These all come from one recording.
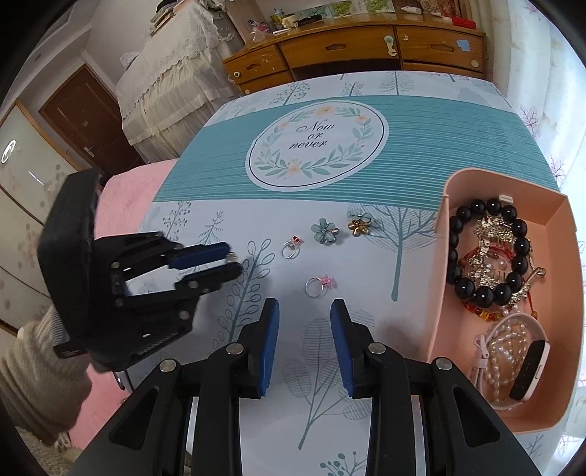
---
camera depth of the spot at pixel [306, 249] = 20.3 centimetres
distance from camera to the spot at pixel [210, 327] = 20.3 centimetres
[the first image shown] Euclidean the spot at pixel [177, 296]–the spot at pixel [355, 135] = 26.4 centimetres
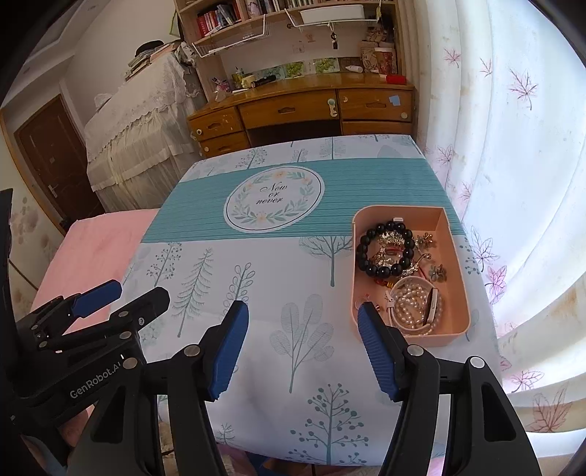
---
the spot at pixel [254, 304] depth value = 29.0 centimetres
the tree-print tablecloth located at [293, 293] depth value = 28.9 centimetres
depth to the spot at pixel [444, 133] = 54.8 centimetres
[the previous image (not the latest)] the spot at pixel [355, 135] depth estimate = 25.2 centimetres
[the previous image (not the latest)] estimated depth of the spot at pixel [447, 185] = 12.6 centimetres
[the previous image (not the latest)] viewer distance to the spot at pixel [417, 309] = 14.7 centimetres
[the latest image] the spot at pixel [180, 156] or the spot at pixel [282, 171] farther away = the spot at pixel [180, 156]
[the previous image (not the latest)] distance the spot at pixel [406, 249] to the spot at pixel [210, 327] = 19.6 centimetres
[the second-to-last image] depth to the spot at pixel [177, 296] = 14.3 centimetres
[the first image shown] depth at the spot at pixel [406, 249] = 17.0 centimetres
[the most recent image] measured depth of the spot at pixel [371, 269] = 25.9 centimetres
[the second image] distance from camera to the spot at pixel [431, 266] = 26.6 centimetres
